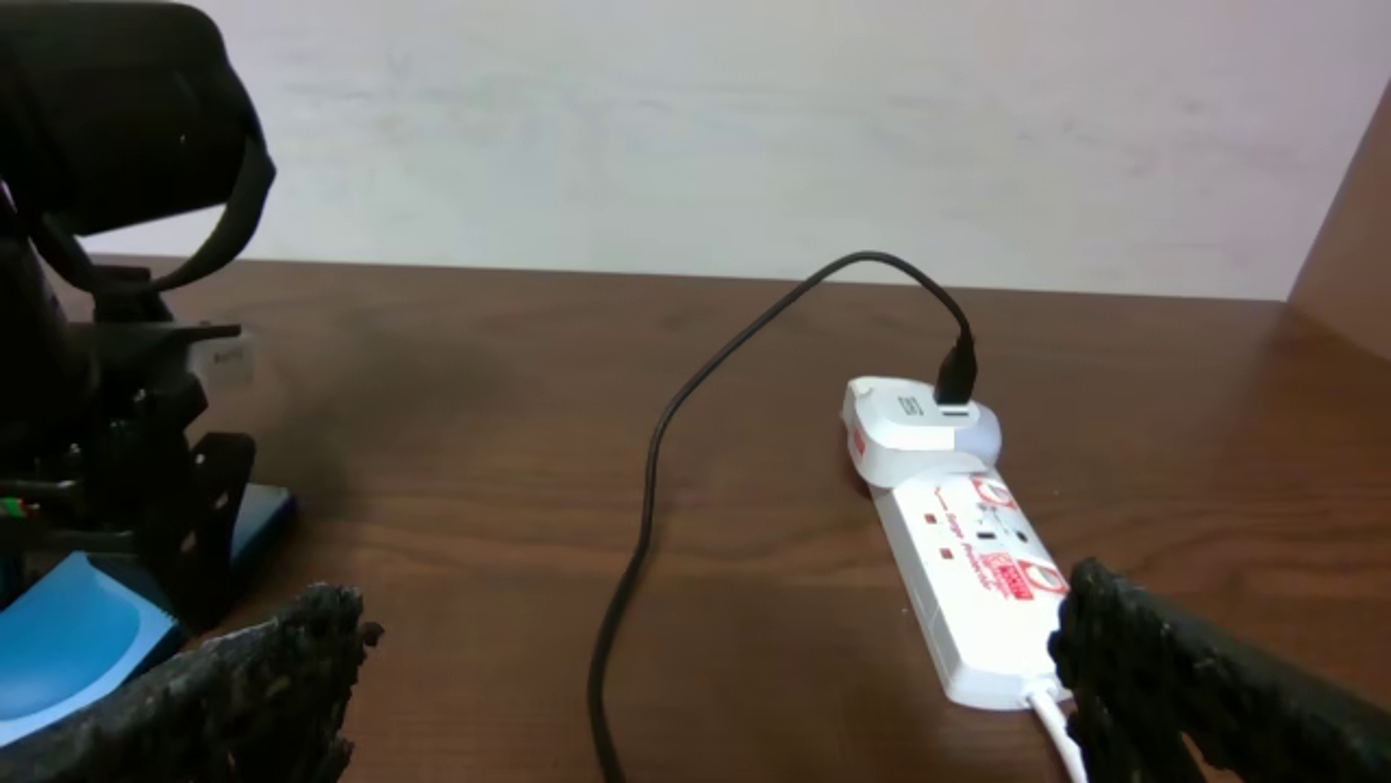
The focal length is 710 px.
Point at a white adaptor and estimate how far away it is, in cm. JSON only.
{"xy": [987, 586], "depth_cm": 29.1}
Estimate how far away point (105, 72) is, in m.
0.209
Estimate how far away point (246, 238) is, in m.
0.259
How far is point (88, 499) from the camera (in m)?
0.217
